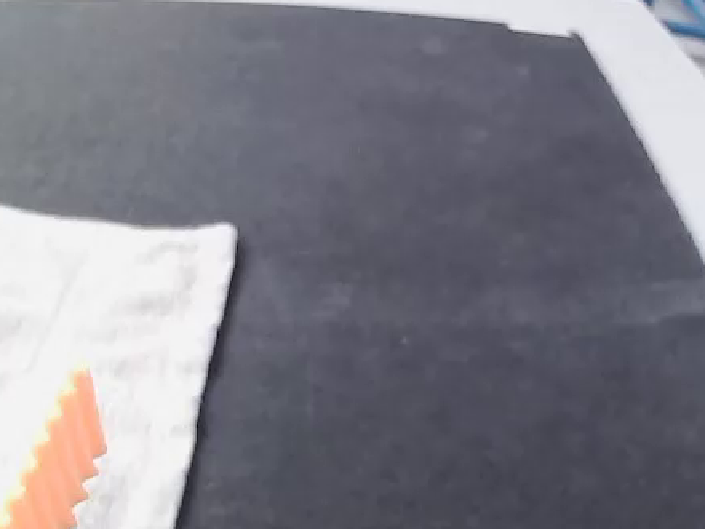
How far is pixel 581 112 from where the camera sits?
27.53 inches

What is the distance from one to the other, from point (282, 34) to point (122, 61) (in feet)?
0.527

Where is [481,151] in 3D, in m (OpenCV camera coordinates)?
(0.091, -0.080, 0.617)

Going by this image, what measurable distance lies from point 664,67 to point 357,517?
0.667 metres

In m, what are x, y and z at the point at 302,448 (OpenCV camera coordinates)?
(-0.021, 0.077, 0.361)

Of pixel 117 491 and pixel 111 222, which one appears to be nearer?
pixel 117 491

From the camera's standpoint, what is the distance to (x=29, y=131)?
1.961 ft

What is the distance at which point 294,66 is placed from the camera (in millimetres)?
734

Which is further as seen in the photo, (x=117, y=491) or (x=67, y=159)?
(x=67, y=159)

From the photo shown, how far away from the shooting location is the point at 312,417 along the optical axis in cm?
37.8

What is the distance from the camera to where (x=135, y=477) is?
336 mm

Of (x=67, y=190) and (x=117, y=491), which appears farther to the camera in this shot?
(x=67, y=190)

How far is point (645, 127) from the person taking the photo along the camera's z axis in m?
0.693

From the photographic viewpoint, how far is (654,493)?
1.140 feet

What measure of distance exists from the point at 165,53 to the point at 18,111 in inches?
6.51

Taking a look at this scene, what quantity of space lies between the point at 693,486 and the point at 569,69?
52.3 cm

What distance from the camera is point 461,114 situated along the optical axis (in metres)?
0.671

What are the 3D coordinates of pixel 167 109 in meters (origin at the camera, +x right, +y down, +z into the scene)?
(-0.140, -0.115, 0.640)

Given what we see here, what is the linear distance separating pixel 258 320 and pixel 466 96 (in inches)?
13.50

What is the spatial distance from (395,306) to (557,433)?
0.376 ft

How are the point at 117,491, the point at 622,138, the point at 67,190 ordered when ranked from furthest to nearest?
the point at 622,138
the point at 67,190
the point at 117,491

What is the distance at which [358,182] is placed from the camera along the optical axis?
56.3 centimetres

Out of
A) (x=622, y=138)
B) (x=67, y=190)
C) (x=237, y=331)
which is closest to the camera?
(x=237, y=331)
